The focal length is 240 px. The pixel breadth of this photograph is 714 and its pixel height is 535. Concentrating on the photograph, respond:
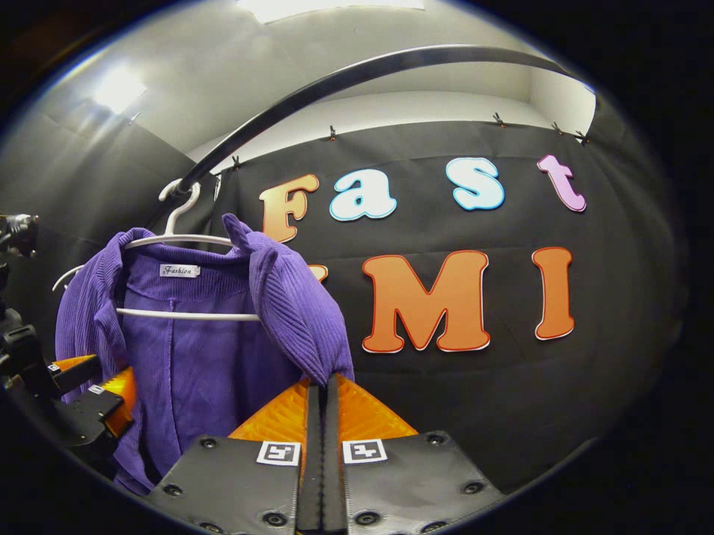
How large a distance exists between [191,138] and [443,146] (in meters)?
2.538

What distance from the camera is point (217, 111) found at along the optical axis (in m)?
1.528

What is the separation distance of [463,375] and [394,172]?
2.663 feet

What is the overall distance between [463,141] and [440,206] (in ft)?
1.298

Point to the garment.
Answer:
[191,357]

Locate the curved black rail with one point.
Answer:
(324, 82)

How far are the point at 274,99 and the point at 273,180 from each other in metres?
1.433

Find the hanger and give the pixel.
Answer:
(183, 315)

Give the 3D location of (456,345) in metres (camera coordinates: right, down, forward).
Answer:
(0.288, 0.245, 0.603)

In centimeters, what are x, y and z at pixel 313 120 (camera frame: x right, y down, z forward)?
(-32.9, -151.2, 175.9)

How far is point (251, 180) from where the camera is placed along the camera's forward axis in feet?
3.590

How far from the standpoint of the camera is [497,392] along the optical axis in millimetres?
515

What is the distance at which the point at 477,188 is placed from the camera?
71.5cm

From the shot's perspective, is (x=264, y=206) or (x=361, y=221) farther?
(x=264, y=206)

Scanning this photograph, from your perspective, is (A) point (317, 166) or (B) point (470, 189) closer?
(B) point (470, 189)

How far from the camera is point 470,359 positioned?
578mm

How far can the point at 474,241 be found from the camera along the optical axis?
0.675m

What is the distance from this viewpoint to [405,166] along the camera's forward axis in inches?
32.71

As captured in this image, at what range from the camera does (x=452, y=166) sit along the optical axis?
0.769 m

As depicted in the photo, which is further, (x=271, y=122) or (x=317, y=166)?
(x=317, y=166)
